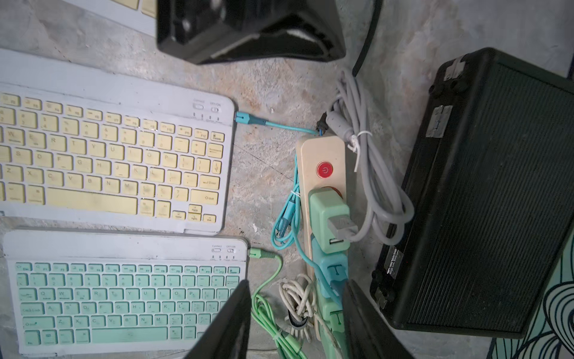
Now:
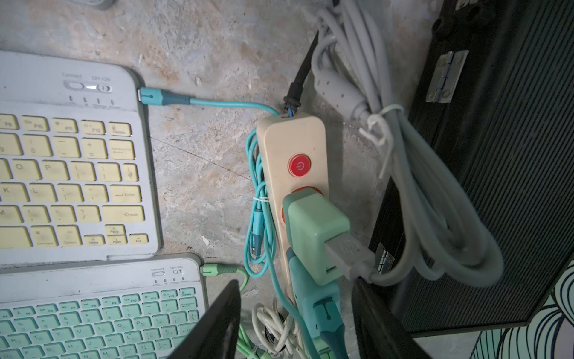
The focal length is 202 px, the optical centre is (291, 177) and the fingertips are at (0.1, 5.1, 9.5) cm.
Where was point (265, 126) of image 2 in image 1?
[303, 140]
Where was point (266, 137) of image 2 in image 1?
[302, 148]
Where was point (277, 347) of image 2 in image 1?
[299, 310]
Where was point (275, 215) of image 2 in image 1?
[304, 206]
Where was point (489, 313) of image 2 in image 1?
[485, 318]
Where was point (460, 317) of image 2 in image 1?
[459, 318]
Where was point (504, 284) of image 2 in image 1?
[495, 291]
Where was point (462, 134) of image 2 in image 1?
[451, 158]
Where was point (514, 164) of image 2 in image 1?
[491, 184]
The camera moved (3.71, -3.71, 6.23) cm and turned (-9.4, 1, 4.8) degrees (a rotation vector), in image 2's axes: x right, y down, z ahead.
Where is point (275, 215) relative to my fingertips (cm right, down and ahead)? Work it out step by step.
In image 1: (304, 206)
Lens distortion: small
With the camera's turn undone = (304, 206) rotated by (9.4, -1, -4.8) degrees = (301, 172)
Disparity in y = 172 - 215 = -43 px
Pixels from centre = 172 - 177 = -5 px
Depth = (focal length · move down - pixels from centre · move ahead) / disparity = (202 · (-3.71) - (-5) · 6.23) / (-43) = (-749.42 - (-31.15)) / (-43) = -718.27 / (-43) = 16.7 cm
Right of the camera ≈ -1.3 cm
Down from the camera ≈ 2.9 cm
From the fingertips = (right, down, depth) - fingertips = (-1.3, 2.9, 16.7) - (0.1, 5.1, 9.5) = (-1.4, -2.2, 7.2) cm
Would the fingertips close on that exact spot? no
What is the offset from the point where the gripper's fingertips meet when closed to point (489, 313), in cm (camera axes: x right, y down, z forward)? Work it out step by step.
In image 1: (485, 318)
Lens distortion: small
With the camera's turn undone = (485, 318) rotated by (9.4, -1, -4.8) degrees = (471, 257)
Disparity in y = 257 - 313 = -56 px
Pixels from centre = 257 - 177 = 80 px
Depth = (focal length · move down - pixels from centre · move ahead) / disparity = (202 · (-3.71) - 80 · 6.23) / (-56) = (-749.42 - 498.4) / (-56) = -1247.82 / (-56) = 22.3 cm
Right of the camera ≈ 21.8 cm
Down from the camera ≈ 14.1 cm
From the fingertips = (right, down, depth) - fingertips = (21.8, 14.1, 22.3) - (0.1, 5.1, 9.5) = (21.7, 9.0, 12.8) cm
Would the fingertips close on that exact spot? no
